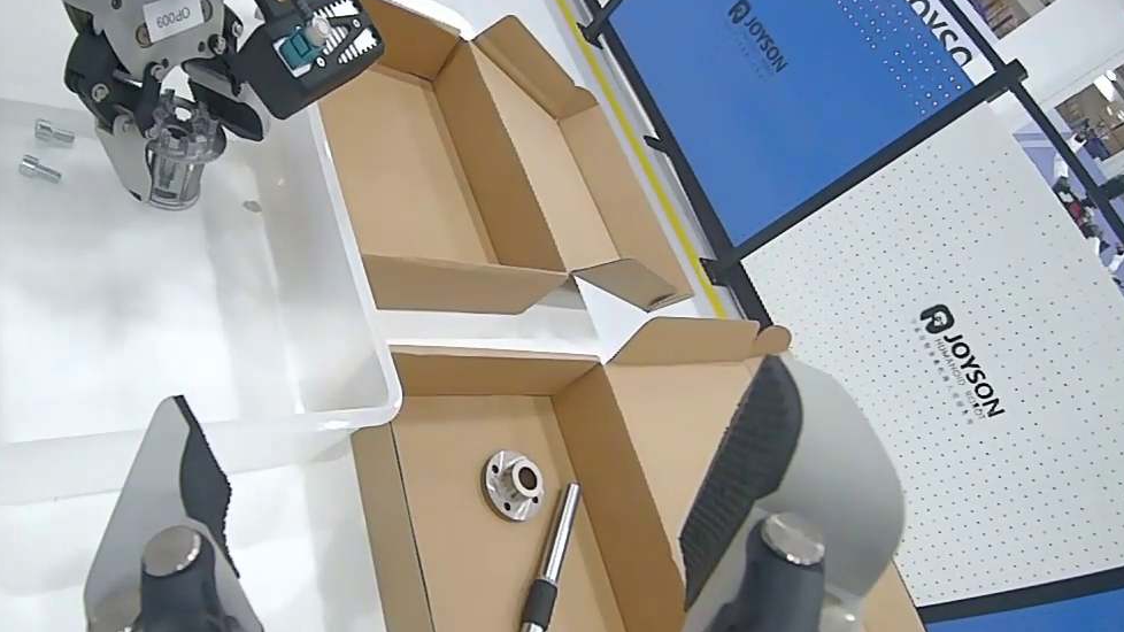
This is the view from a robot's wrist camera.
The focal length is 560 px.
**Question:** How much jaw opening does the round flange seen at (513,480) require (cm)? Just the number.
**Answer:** 5.3

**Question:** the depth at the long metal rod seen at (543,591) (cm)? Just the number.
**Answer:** 37.7

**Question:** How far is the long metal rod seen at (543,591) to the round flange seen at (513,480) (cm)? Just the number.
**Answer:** 7.7

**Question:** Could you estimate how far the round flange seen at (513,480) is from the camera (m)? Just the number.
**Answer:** 0.413

